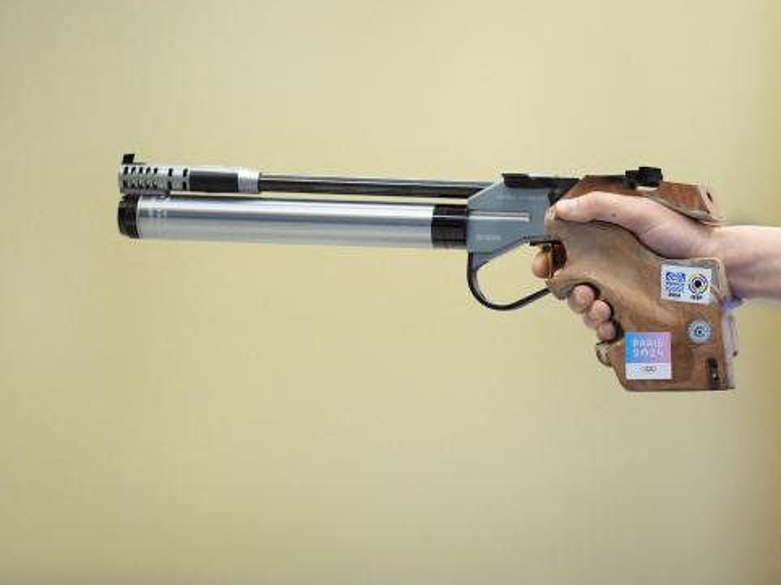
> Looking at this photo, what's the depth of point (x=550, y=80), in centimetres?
That's 98.8 cm.
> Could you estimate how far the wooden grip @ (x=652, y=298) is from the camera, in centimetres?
About 73.6 cm.
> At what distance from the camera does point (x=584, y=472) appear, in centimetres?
I'd say 97.8 cm.
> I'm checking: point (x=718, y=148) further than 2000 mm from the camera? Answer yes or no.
no
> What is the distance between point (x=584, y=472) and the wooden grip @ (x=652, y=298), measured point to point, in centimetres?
Just about 29.7 cm.
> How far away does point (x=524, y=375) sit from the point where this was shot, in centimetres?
Estimated at 98.1 cm.
